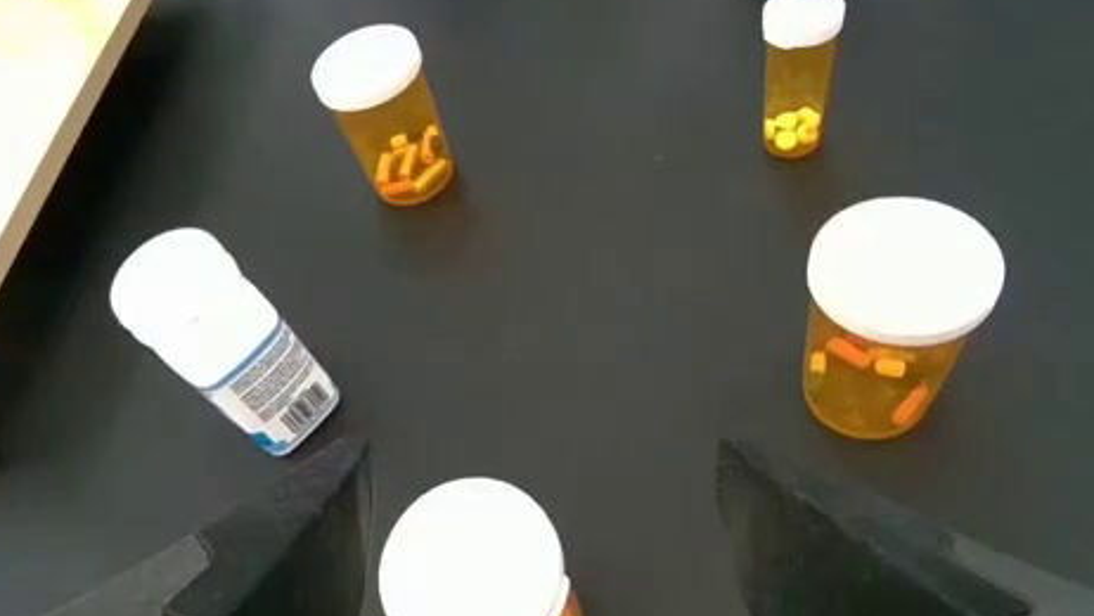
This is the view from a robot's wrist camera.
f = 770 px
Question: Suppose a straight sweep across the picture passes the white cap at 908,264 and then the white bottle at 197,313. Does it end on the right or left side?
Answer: left

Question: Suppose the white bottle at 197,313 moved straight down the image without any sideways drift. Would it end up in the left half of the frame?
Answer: yes

